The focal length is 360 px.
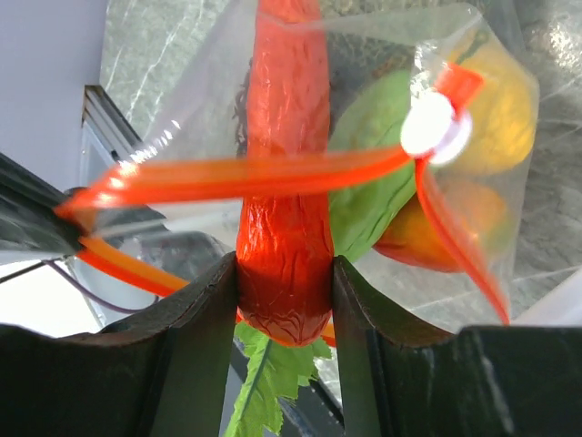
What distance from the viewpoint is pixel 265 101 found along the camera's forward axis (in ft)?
0.39

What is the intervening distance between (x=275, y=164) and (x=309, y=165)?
0.01 meters

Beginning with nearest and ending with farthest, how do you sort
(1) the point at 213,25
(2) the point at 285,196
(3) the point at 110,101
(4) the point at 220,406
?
(4) the point at 220,406
(2) the point at 285,196
(1) the point at 213,25
(3) the point at 110,101

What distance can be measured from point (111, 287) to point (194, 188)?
827mm

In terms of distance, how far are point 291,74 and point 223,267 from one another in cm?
6.8

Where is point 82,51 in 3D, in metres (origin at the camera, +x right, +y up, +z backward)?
(-0.375, 0.287, -0.615)

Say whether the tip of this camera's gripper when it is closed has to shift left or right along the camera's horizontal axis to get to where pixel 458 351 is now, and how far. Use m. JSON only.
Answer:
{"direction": "right", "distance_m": 0.020}

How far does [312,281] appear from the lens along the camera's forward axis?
5.01 inches

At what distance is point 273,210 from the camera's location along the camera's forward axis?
0.12 m

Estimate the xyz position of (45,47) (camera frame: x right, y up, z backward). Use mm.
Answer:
(-412, 275, -577)

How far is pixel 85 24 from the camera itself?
1.920ft

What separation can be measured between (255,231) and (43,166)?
0.78 metres

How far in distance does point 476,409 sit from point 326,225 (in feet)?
0.33

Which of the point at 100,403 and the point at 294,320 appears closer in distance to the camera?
the point at 100,403

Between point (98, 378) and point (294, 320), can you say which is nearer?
point (98, 378)

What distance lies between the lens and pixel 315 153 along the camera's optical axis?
0.408 ft

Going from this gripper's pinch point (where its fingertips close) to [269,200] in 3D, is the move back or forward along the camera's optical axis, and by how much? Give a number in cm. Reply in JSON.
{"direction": "back", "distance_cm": 2.6}

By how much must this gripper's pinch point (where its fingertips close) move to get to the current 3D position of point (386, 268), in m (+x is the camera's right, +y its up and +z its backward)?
(0.085, -0.028, -0.171)

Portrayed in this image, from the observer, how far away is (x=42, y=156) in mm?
701

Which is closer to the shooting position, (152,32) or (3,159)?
(3,159)

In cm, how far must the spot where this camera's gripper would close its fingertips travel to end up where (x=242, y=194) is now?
4.5

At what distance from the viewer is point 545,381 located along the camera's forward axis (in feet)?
0.10

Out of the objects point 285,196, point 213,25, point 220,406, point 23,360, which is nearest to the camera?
point 23,360

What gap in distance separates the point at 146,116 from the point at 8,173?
0.49 m

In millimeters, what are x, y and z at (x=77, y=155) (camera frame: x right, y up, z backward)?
(-469, 130, -753)

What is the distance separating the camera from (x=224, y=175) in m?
0.11

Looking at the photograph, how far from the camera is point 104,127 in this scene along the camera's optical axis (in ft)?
2.13
